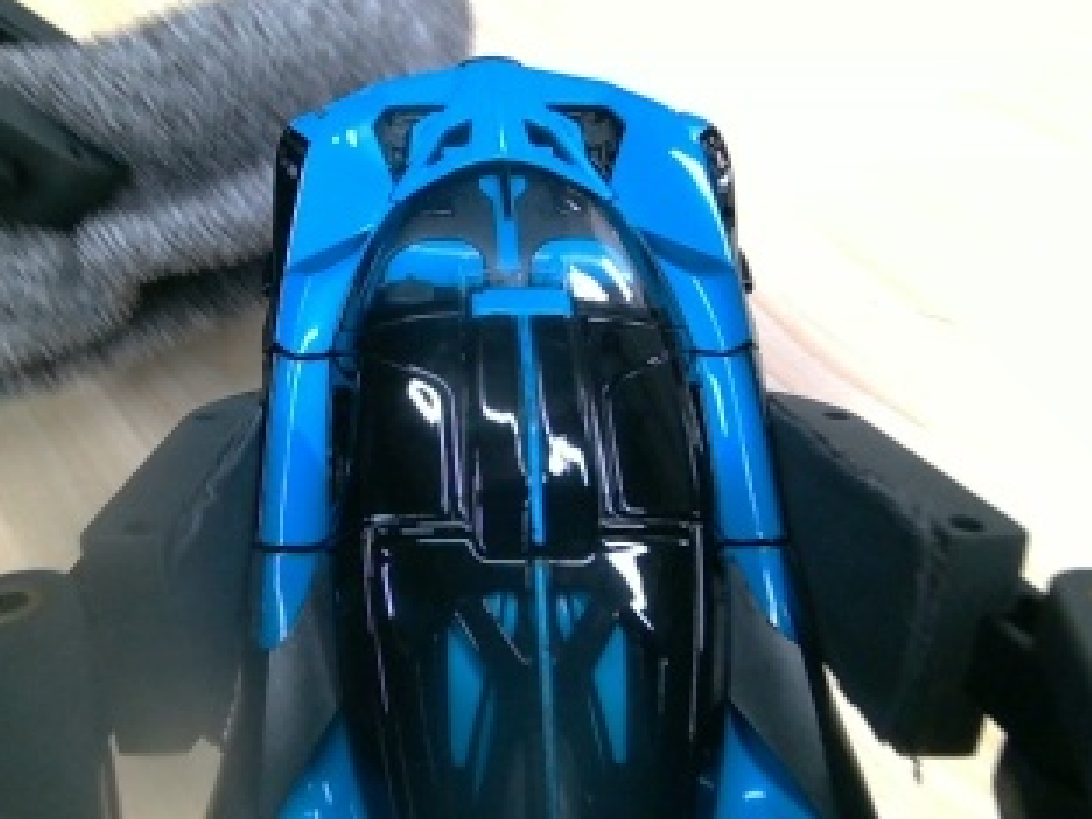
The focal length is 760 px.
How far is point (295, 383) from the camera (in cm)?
8.3
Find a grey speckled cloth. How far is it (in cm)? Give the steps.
Location: (19, 302)
Edge pixels: (105, 40), (203, 324)
Size in the image = sqrt((203 - 105)^2 + (324 - 40)^2) = 300 px
Physical size: about 6.3 cm
Depth = focal length * physical size / size in the image = 760 * 6.3 / 300 = 16.0 cm
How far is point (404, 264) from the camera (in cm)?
8.7
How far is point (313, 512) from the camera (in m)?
0.079
